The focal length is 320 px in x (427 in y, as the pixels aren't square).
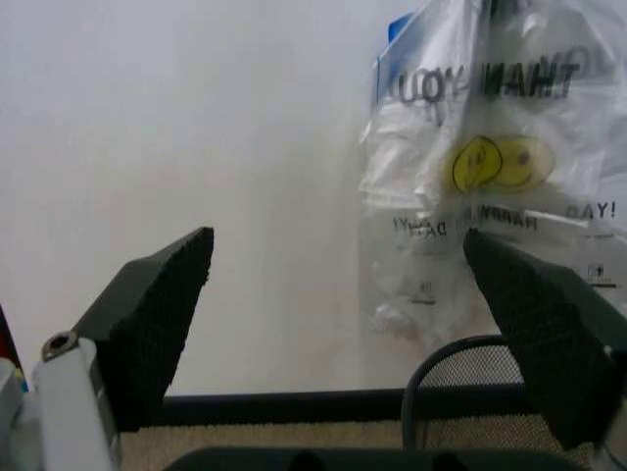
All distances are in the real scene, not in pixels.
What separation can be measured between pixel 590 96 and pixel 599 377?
428 mm

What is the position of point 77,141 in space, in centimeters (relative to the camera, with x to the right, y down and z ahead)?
(-35.8, -10.9, 48.0)

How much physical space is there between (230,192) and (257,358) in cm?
23.1

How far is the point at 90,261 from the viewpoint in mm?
531

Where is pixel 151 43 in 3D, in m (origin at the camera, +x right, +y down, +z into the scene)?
(-0.227, -0.204, 0.444)

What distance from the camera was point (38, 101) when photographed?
1.528 ft

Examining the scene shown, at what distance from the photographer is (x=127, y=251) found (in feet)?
1.723

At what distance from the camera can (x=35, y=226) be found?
1.692ft

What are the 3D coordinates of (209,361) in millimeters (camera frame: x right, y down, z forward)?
(-188, 169, 578)

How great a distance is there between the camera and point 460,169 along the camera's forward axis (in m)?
0.431

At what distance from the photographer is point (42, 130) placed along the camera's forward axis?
47.6cm

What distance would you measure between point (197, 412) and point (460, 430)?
1.607 ft

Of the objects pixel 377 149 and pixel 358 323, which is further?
pixel 358 323

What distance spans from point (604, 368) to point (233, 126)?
46.2 centimetres

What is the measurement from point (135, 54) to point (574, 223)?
1.999ft

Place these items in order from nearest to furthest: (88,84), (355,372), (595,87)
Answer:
(595,87) → (88,84) → (355,372)

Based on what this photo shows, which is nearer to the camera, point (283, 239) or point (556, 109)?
point (556, 109)

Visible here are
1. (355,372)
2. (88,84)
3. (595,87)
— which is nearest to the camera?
(595,87)

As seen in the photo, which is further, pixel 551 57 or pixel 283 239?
pixel 283 239

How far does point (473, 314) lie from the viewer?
0.506 meters

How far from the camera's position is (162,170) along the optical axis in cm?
49.0

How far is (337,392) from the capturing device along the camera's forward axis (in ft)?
1.939

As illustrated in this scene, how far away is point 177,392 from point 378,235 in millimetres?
439
